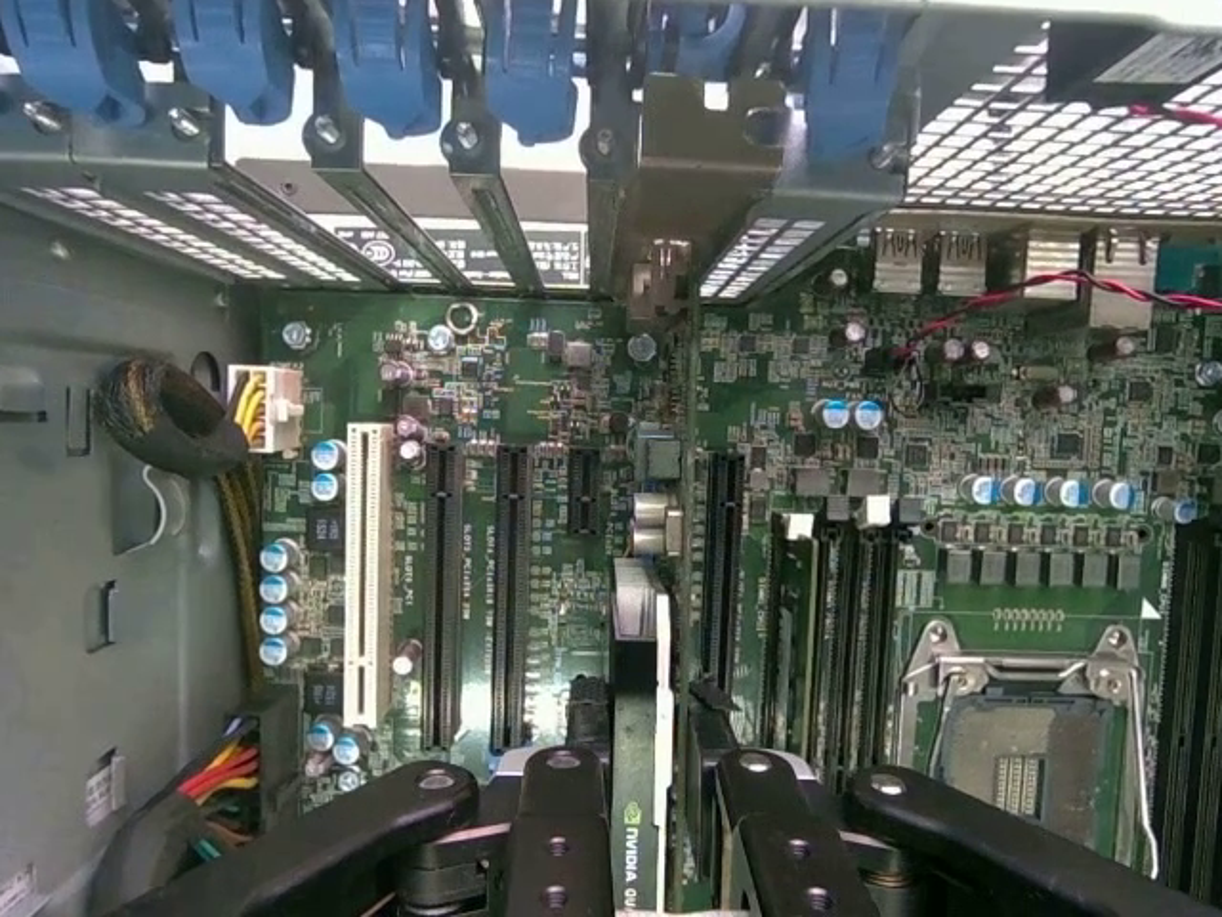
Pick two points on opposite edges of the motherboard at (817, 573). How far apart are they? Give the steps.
Physical span: about 27.2 cm
Opposite edges: (266, 612), (1173, 548)
Span in pixels = sqrt((1173 - 266)^2 + (612 - 548)^2) = 909 px
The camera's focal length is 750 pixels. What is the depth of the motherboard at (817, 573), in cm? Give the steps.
Depth = focal length * physical span / span in pixels = 750 * 27.2 / 909 = 22.4 cm
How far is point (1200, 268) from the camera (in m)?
0.216
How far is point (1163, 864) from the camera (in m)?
0.231
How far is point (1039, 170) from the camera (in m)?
0.154
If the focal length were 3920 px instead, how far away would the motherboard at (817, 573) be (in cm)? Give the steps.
Depth = focal length * physical span / span in pixels = 3920 * 27.2 / 909 = 117.3 cm
